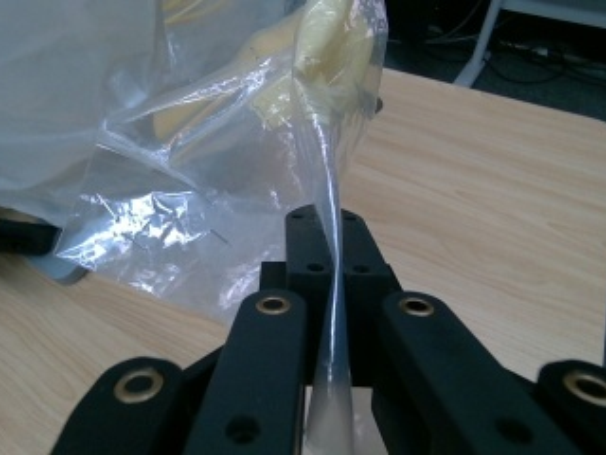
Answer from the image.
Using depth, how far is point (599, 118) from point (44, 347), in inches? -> Approx. 72 inches.
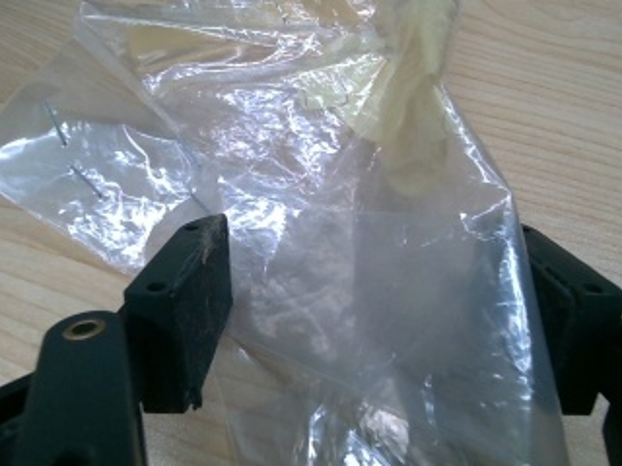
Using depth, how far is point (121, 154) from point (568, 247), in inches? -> Approx. 5 inches.
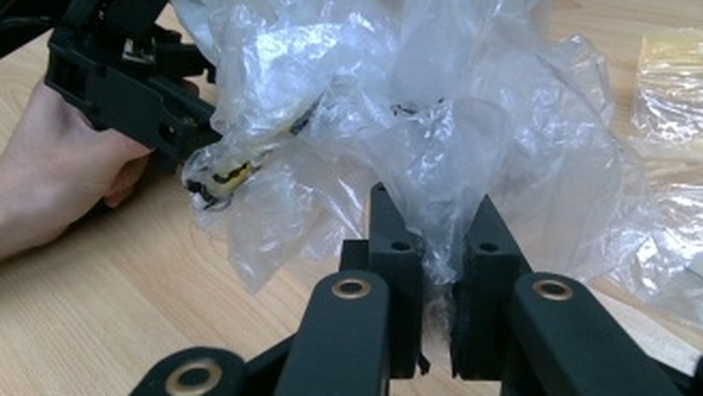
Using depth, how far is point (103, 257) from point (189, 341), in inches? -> Approx. 4 inches.
